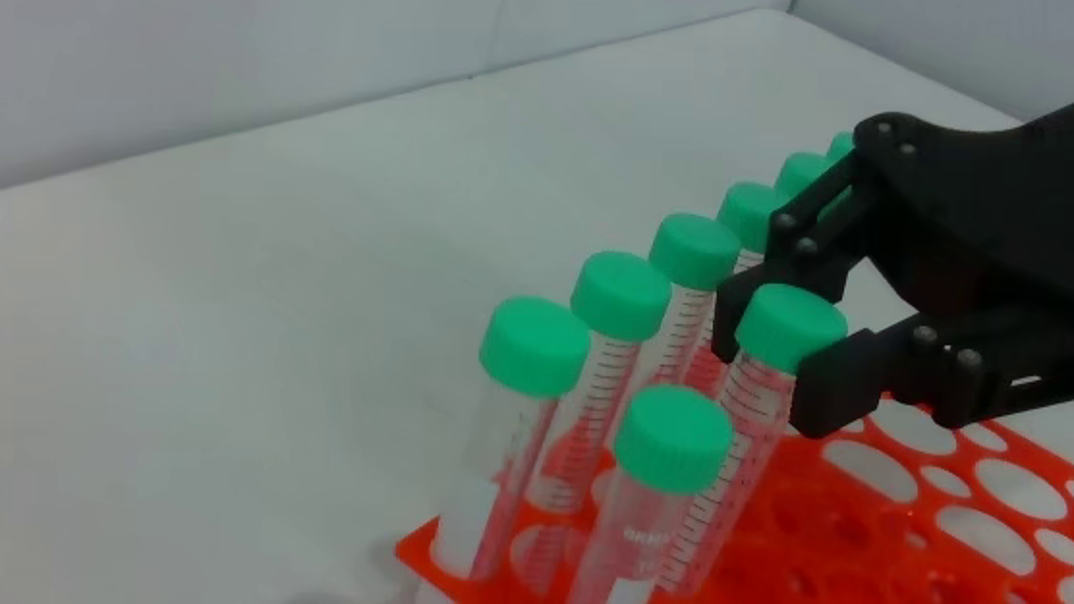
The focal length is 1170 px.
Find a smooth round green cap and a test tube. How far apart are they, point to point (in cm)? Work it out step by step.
Smooth round green cap: pixel (673, 439), depth ≈ 20.9 cm
Test tube: pixel (536, 346), depth ≈ 22.2 cm
Difference across the image ≈ 3.0 cm
Depth difference = 22.2 − 20.9 = 1.3 cm
Straight-line distance = √(difference across the image² + depth difference²) = √(3.0² + 1.3²) = 3.3 cm
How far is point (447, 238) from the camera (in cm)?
48.8
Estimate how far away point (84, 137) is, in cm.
45.8
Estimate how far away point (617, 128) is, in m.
0.632
